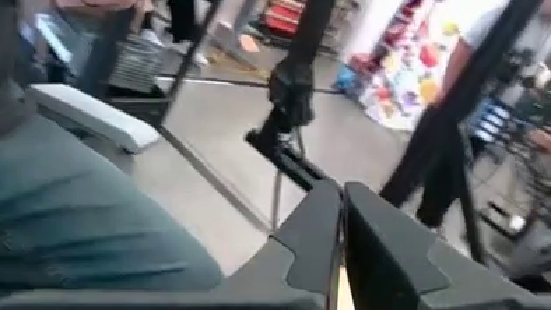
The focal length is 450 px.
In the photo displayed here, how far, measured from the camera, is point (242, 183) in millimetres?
2294

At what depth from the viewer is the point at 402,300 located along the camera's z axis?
0.214ft

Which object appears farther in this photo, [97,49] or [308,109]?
[97,49]

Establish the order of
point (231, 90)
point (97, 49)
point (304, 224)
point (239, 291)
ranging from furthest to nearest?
point (231, 90) > point (97, 49) > point (304, 224) > point (239, 291)

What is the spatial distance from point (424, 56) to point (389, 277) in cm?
467.1

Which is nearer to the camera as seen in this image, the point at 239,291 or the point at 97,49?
the point at 239,291

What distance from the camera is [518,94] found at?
200.6cm

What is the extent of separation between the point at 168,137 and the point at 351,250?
2.33m

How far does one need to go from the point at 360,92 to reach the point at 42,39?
355.6 centimetres

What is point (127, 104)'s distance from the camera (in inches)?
65.06

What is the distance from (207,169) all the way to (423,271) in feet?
7.29

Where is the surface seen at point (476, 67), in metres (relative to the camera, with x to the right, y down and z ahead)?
(0.276, -0.120, 0.604)

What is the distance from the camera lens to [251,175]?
2414 millimetres

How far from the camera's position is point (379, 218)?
0.08m

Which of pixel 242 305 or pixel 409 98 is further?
pixel 409 98

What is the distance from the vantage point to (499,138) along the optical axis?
2.04 meters

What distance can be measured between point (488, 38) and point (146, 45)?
139.7 cm

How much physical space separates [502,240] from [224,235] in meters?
2.16

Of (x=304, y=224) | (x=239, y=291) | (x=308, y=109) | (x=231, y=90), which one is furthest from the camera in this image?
(x=231, y=90)

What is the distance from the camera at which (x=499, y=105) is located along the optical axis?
6.683 feet

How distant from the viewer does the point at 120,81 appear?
5.558 feet

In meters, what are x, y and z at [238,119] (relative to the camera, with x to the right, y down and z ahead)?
(-0.238, -0.238, 2.995)

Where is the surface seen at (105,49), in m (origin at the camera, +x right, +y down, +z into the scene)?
(-0.567, -0.355, 1.530)
